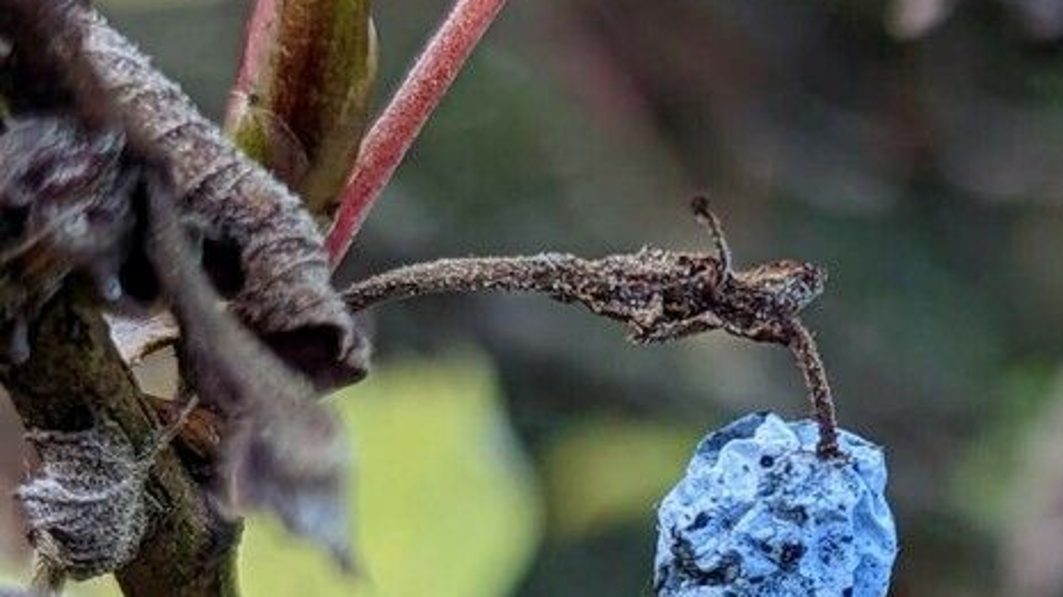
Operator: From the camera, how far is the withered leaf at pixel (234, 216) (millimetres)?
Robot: Around 94 mm
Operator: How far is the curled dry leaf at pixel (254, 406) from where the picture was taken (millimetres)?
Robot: Around 89 mm
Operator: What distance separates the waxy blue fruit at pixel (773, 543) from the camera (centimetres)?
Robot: Around 10.5 cm
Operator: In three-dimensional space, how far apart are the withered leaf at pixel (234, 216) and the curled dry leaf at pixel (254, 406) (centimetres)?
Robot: Around 0.8 cm
